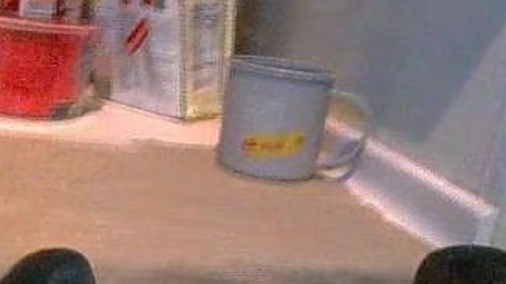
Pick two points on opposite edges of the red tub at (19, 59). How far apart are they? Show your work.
Actual span ≈ 8.2 cm
Edge pixels: (13, 114), (25, 19)
Span in pixels = √((25 − 13)² + (114 − 19)²) = 96 px
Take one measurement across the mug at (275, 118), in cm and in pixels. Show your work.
Actual span ≈ 12.0 cm
Edge pixels: (223, 112), (369, 131)
Span in pixels = √((369 − 223)² + (131 − 112)²) = 147 px
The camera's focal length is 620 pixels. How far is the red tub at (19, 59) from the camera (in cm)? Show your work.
Distance = focal length × actual span ÷ span in pixels = 620 × 8.2 ÷ 96 = 53.0 cm
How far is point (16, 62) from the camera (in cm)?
53.1
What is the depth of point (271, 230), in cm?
36.7
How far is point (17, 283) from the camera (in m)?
0.084
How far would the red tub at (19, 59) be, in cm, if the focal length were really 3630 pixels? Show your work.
Distance = focal length × actual span ÷ span in pixels = 3630 × 8.2 ÷ 96 = 310.1 cm
